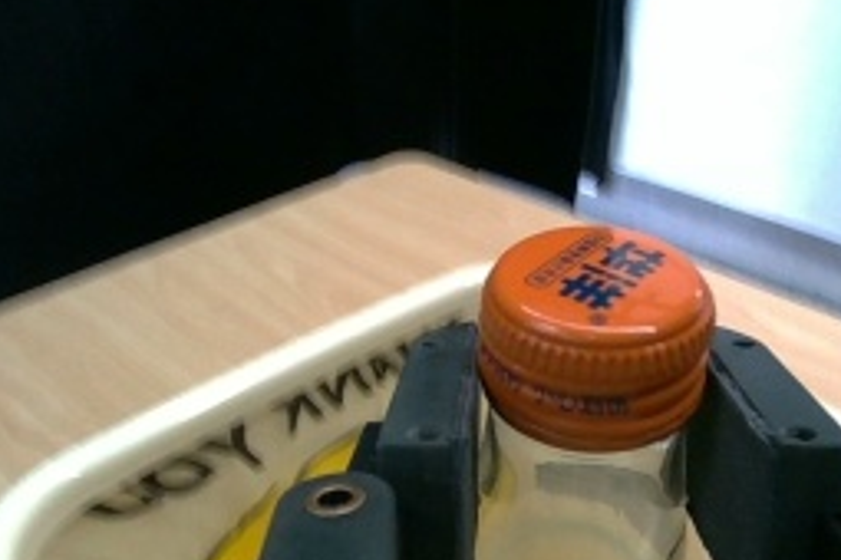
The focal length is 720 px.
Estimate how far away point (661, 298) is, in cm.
8.3
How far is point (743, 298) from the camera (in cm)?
48.8
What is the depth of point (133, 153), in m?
1.162
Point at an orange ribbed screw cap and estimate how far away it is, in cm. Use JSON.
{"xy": [595, 317], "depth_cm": 7.9}
